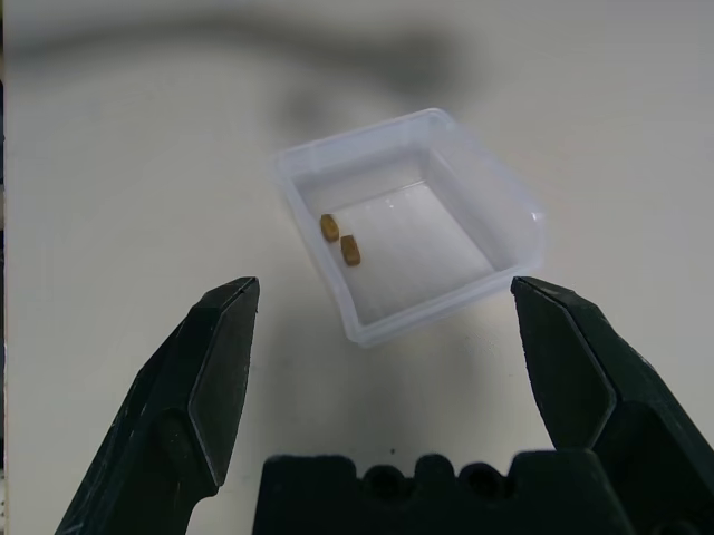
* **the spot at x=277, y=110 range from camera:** 33 cm
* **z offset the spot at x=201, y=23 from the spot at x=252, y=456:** 25 cm
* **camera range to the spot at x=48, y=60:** 39 cm
